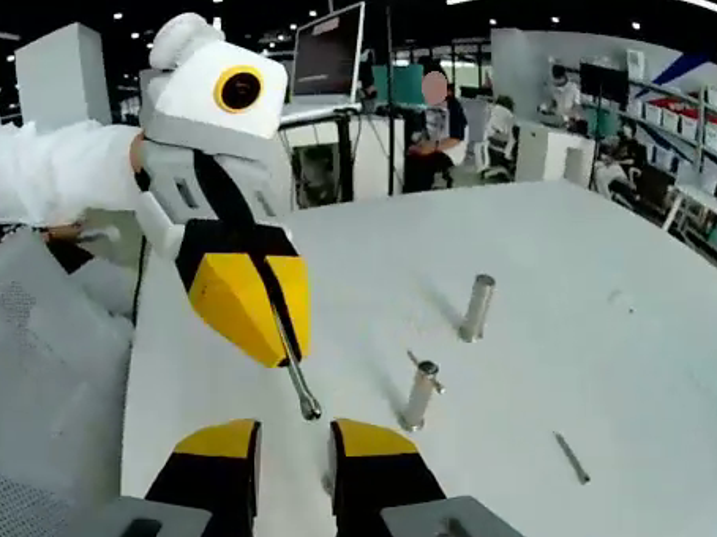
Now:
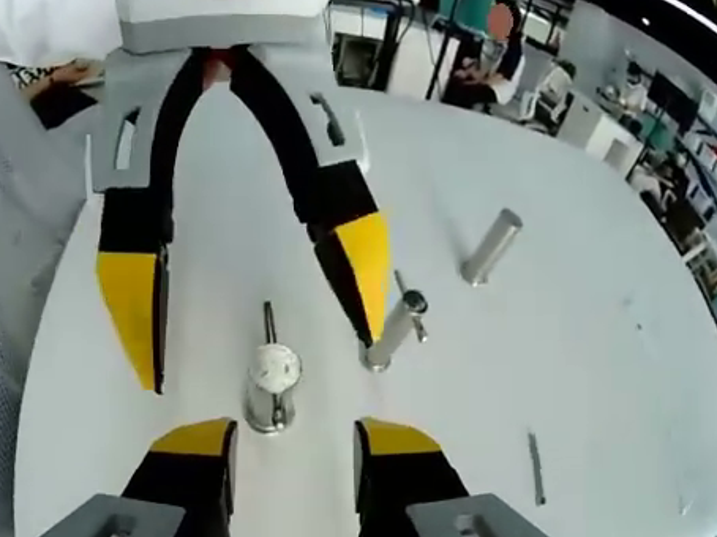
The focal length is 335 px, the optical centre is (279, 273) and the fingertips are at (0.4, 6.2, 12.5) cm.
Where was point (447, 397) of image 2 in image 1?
[477, 432]
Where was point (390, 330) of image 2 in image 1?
[416, 395]
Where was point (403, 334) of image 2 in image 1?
[427, 395]
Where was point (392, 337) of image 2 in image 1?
[419, 400]
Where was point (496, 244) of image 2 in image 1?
[480, 304]
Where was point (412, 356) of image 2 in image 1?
[440, 412]
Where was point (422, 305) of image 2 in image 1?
[434, 368]
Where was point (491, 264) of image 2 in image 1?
[482, 321]
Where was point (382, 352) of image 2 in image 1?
[415, 415]
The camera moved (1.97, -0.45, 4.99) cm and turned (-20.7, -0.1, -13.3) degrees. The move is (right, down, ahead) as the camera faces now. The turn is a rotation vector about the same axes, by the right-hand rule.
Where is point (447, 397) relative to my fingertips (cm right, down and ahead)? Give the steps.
Same point in image 1: (477, 432)
Lens distortion: too large to triangulate
Depth ≈ 17.6 cm
Right of the camera ≈ 10.3 cm
Down from the camera ≈ 7.6 cm
From the fingertips = (right, down, depth) - fingertips = (10.3, 7.6, 17.6) - (0.4, 6.2, 12.5) = (9.9, 1.4, 5.1) cm
Is that point where the fingertips would close? no
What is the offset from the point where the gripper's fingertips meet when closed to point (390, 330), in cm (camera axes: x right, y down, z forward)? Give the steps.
Same point in image 1: (416, 395)
Lens distortion: too large to triangulate
Depth ≈ 15.7 cm
Right of the camera ≈ 5.5 cm
Down from the camera ≈ 2.8 cm
From the fingertips = (right, down, depth) - fingertips = (5.5, 2.8, 15.7) - (0.4, 6.2, 12.5) = (5.1, -3.4, 3.2) cm
Is that point where the fingertips would close? no
